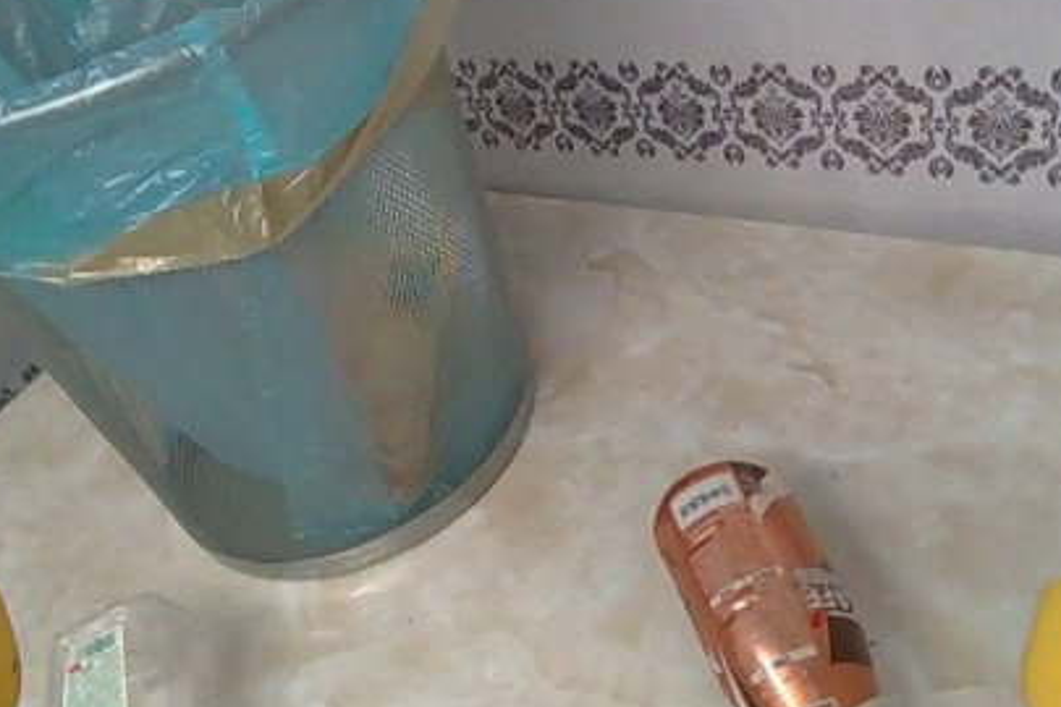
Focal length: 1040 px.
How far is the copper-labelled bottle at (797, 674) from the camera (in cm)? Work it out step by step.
True size ≈ 5.3 cm
Opposite edges: (736, 705), (868, 640)
Size in the image = sqrt((868 - 736)^2 + (705 - 640)^2) = 147 px
Distance from the camera = focal length * true size / size in the image = 1040 * 5.3 / 147 = 37.5 cm
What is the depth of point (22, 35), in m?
0.51
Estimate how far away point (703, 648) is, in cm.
42.5
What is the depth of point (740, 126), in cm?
61.4
